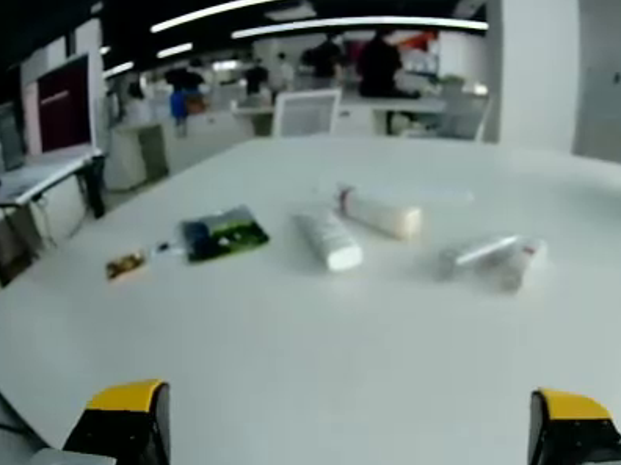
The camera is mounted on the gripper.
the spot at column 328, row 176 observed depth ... 0.727 metres
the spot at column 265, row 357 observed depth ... 0.270 metres
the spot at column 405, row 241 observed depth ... 0.432 metres
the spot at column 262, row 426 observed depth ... 0.206 metres
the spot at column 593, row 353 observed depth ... 0.208 metres
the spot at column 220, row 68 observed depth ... 4.471 metres
